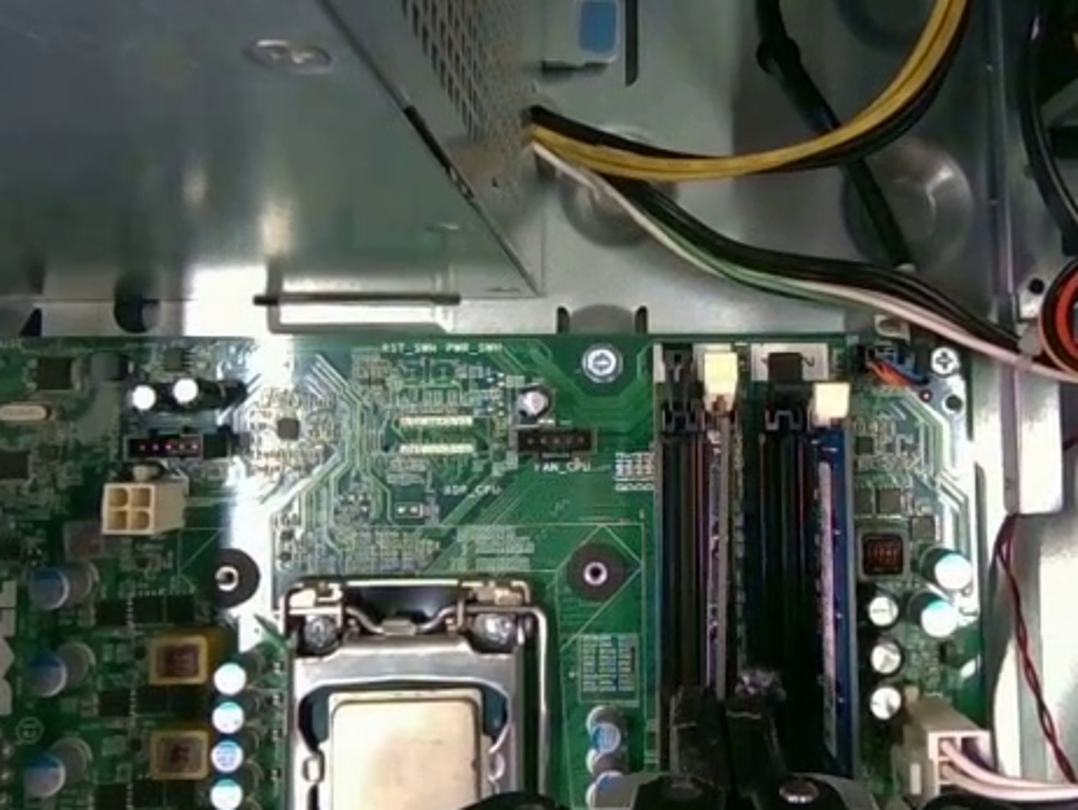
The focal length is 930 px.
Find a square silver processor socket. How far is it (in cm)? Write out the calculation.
Pixel: (397, 766)
Opposite edges: (328, 775), (484, 765)
Size in the image = √((484 - 328)² + (775 - 765)²) = 156 px
Physical size ≈ 3.1 cm
Distance from the camera = focal length · physical size / size in the image = 930 · 3.1 / 156 = 18.5 cm
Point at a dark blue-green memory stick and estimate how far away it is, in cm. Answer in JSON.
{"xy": [834, 549], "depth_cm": 17.4}
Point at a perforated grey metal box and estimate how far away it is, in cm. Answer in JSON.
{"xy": [155, 10], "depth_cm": 6.0}
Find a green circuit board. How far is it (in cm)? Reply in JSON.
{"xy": [456, 409], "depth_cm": 19.3}
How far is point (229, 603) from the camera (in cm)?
18.7
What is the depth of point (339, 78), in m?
0.072
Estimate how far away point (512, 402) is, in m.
0.194
